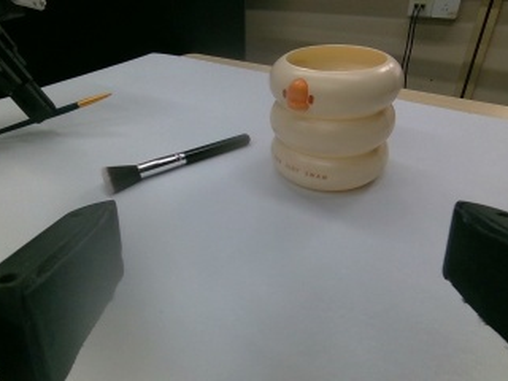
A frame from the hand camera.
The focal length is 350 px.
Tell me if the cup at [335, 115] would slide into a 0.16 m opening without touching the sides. yep
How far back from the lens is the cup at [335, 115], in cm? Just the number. 24.5
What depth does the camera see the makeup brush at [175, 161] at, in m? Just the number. 0.329
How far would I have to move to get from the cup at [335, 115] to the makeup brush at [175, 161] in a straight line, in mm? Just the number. 159
